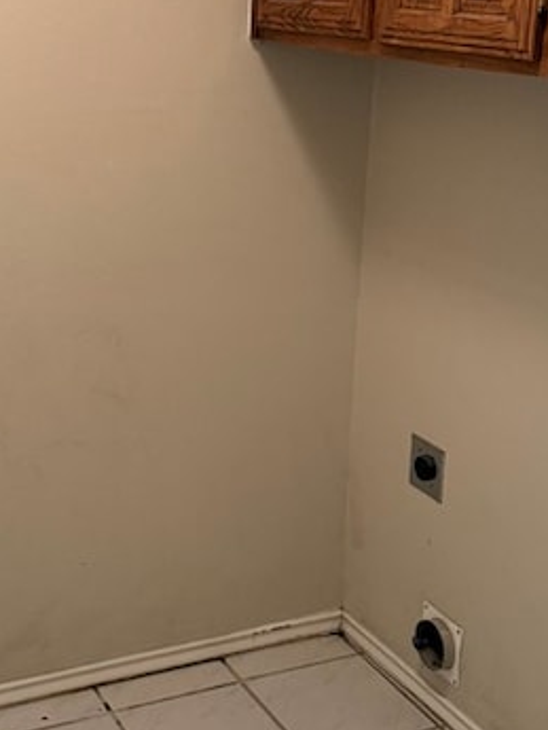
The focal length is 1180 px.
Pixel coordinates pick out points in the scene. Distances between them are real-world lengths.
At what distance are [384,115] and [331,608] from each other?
3.72 feet

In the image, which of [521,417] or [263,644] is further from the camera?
[263,644]

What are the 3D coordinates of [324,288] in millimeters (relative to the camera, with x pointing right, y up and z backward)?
(107, 166, -2557)

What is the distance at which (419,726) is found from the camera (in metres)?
2.48

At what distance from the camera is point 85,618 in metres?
2.51

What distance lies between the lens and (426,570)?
8.24 ft

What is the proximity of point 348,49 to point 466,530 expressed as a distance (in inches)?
38.0

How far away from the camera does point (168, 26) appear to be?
7.31ft

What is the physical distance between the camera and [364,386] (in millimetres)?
2627

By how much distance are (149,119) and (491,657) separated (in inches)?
48.0

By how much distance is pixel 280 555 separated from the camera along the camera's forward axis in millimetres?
2700

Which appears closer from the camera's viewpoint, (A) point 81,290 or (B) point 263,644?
(A) point 81,290

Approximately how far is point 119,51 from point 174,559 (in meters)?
1.08

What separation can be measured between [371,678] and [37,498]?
0.82 meters

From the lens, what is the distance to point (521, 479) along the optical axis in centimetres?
223

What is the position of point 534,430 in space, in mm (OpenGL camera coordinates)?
(462, -112, -2187)

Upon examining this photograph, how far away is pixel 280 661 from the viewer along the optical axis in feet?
8.78

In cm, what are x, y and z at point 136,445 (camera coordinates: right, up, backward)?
(-29, -16, -246)

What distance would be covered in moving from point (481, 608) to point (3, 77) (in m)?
1.36

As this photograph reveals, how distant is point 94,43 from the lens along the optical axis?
217 cm
